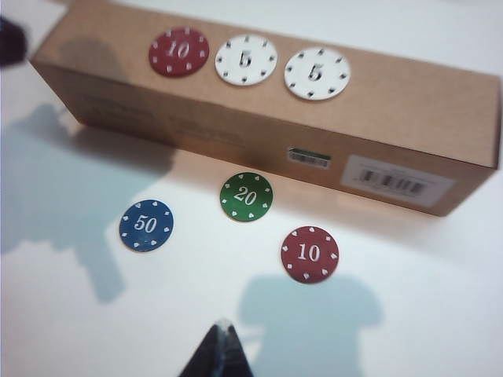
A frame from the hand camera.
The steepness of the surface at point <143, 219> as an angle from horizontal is 1 deg.
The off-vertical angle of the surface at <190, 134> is 2 deg.
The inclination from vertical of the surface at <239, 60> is 89 deg.
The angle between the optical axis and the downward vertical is 24 deg.
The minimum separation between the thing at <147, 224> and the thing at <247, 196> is 3.6cm.
